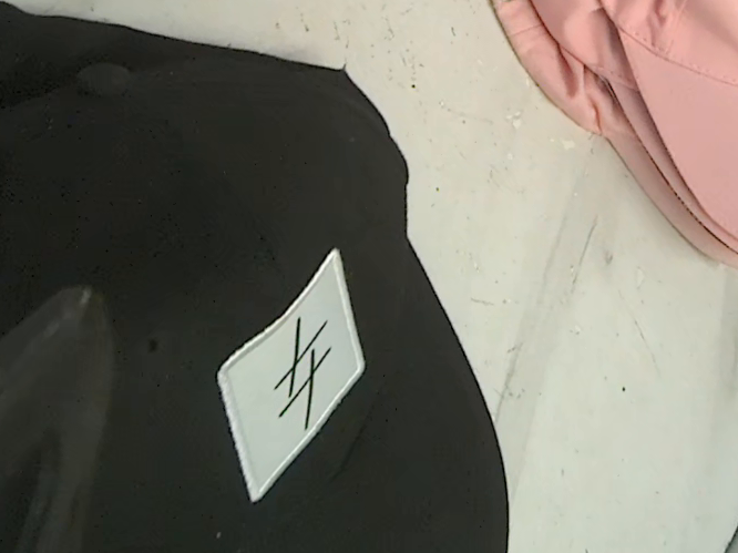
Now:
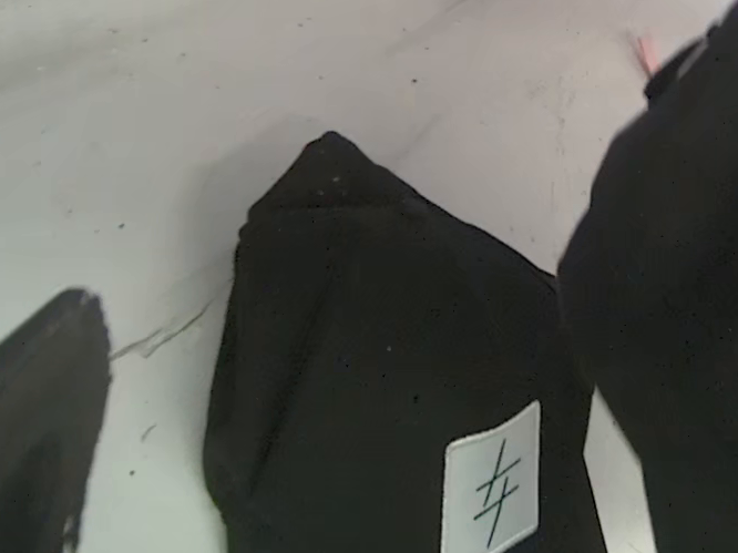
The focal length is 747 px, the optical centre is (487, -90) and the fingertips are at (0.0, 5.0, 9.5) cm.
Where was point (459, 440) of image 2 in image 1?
[234, 355]
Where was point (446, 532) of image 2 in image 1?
[244, 451]
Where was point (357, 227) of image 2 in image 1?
[1, 145]
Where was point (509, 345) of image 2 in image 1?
[276, 213]
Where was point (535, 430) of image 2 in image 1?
[338, 281]
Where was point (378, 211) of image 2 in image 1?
[42, 102]
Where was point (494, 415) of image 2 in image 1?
[277, 304]
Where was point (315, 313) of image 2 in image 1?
out of view
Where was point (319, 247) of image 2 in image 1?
out of view
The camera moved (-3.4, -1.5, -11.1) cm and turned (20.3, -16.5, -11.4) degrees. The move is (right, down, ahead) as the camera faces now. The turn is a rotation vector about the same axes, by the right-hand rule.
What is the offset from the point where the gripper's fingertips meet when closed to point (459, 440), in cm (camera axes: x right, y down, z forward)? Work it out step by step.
Same point in image 1: (234, 355)
Lens distortion: small
With the camera's turn undone = (234, 355) rotated by (-20.3, 16.5, 11.4) degrees = (286, 703)
Disparity in y = 703 - 440 = 263 px
Pixels from centre = 703 - (-90) = 793 px
Depth = (focal length * move down - pixels from centre * move ahead) / disparity = (747 * (-1.5) - 793 * (-11.1)) / 263 = (-1120.5 - (-8802.3)) / 263 = 7681.8 / 263 = 29.2 cm
Right of the camera: about -1.1 cm
Down from the camera: about 19.4 cm
From the fingertips = (right, down, depth) - fingertips = (-1.1, 19.4, 29.2) - (0.0, 5.0, 9.5) = (-1.1, 14.4, 19.7) cm
Would the fingertips close on that exact spot? no
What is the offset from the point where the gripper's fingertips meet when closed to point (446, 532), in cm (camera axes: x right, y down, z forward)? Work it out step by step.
Same point in image 1: (244, 451)
Lens distortion: small
With the camera's turn undone = (244, 451) rotated by (-20.3, 16.5, 11.4) degrees = (257, 864)
Disparity in y = 864 - 532 = 332 px
Pixels from centre = 864 - (-90) = 954 px
Depth = (focal length * move down - pixels from centre * move ahead) / disparity = (747 * (-1.5) - 954 * (-11.1)) / 332 = (-1120.5 - (-10589.4)) / 332 = 9468.9 / 332 = 28.5 cm
Right of the camera: about -1.6 cm
Down from the camera: about 22.3 cm
From the fingertips = (right, down, depth) - fingertips = (-1.6, 22.3, 28.5) - (0.0, 5.0, 9.5) = (-1.6, 17.3, 19.0) cm
Would the fingertips close on that exact spot? no
